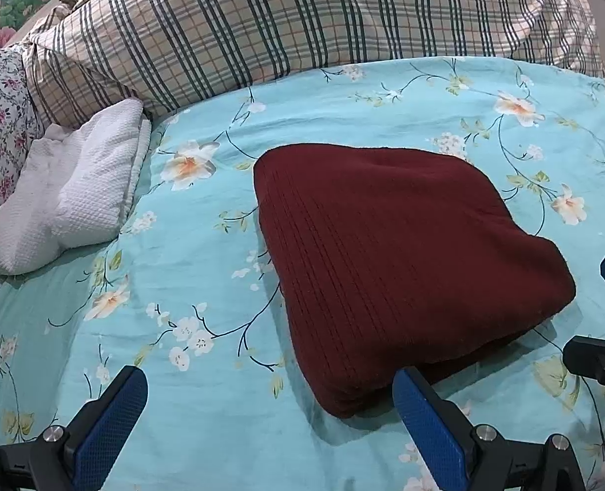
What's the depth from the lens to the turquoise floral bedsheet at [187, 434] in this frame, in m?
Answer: 0.193 metres
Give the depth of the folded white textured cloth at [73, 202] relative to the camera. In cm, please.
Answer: 35.2 centimetres
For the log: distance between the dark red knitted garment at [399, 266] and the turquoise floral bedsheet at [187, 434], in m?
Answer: 0.201 metres
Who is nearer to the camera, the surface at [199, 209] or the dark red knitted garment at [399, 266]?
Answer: the dark red knitted garment at [399, 266]
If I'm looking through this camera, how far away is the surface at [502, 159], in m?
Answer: 0.359 metres
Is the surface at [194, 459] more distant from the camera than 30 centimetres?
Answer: no
